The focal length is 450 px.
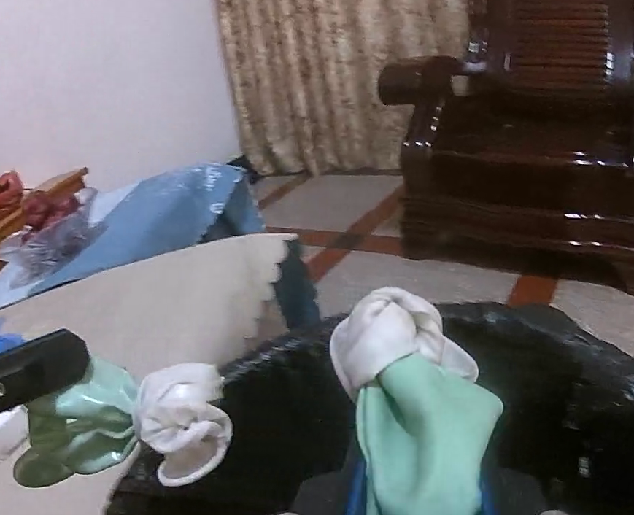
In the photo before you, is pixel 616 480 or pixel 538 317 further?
pixel 538 317

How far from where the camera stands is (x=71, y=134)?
1.858m

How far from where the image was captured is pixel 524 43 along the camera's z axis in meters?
1.423

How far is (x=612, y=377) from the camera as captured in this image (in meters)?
0.206

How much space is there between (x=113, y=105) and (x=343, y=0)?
4.037 feet

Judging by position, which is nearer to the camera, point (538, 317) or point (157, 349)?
point (538, 317)

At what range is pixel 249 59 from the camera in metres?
2.489

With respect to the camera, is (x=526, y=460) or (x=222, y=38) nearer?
(x=526, y=460)

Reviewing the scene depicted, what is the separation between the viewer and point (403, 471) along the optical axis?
94 mm

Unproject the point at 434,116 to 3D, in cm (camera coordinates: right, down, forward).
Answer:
(32.8, -42.6, 125.8)

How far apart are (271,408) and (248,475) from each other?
0.181ft

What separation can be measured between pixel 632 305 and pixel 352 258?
3.012 ft

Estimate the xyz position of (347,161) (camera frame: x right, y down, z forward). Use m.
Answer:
(0.154, -0.528, 2.439)

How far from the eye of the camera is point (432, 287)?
4.163 feet

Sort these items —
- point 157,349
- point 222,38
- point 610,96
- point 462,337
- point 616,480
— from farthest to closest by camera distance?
point 222,38
point 610,96
point 157,349
point 462,337
point 616,480

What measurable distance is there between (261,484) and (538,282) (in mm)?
1073

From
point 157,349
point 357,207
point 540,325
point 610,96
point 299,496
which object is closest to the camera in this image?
point 299,496

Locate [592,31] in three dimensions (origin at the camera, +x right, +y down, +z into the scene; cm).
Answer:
(91.4, -86.9, 124.6)

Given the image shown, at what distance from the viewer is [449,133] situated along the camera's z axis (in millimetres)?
1302

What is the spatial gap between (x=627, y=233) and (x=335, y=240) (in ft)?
3.420

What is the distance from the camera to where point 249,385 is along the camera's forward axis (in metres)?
0.306

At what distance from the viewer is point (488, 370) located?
0.906ft

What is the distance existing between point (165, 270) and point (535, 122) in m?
1.322
